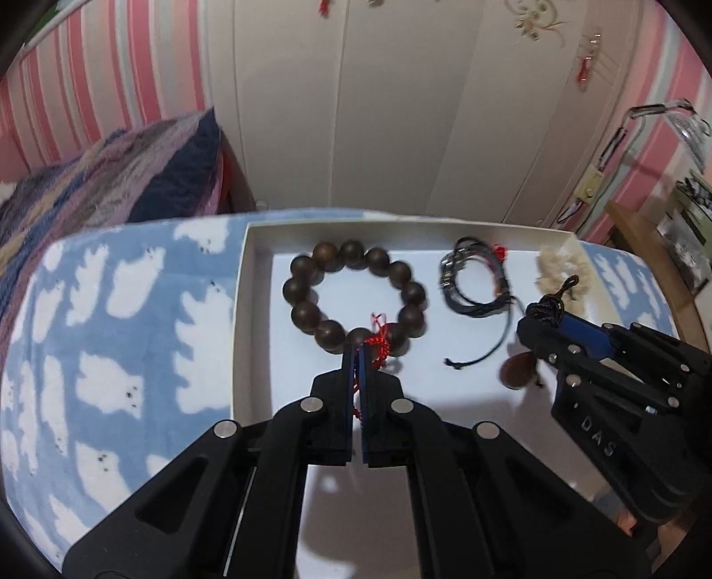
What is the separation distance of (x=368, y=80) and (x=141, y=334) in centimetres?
83.6

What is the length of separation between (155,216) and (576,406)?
2.344ft

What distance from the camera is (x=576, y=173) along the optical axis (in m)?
0.895

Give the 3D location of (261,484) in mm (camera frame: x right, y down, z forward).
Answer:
(-21, 44, 47)

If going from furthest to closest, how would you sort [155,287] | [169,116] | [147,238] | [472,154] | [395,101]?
[169,116], [472,154], [395,101], [147,238], [155,287]

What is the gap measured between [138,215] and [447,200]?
1.079 m

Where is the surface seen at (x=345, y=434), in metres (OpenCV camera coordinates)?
(-0.003, 0.043, 0.070)

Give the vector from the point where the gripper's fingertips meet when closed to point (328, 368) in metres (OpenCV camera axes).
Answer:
(-0.016, 0.017, 0.033)

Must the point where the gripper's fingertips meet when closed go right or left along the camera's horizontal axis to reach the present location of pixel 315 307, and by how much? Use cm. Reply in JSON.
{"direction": "left", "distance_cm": 2.4}

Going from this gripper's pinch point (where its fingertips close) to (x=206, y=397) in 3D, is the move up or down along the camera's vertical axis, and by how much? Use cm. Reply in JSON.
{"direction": "down", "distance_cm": 3.4}

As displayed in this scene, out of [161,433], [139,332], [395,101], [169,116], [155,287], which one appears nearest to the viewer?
[161,433]

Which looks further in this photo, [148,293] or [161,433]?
[148,293]

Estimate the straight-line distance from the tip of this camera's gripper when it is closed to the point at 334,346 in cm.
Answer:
3.3

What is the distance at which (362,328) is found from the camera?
16.8 cm

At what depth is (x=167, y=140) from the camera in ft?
2.396

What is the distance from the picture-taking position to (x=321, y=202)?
3.379 feet

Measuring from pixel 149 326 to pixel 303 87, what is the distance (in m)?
0.791

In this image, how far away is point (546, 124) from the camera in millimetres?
724

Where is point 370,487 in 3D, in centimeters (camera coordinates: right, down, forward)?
(0.9, 11.5, 12.5)

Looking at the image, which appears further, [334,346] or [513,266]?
[513,266]

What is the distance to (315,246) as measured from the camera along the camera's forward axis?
19.6 centimetres

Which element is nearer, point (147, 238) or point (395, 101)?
point (147, 238)

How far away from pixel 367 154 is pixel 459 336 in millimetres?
844

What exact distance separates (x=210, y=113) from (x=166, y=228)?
0.842 meters

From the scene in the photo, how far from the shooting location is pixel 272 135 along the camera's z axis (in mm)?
776

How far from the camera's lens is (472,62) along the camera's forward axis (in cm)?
58.6

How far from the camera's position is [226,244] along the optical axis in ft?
0.674
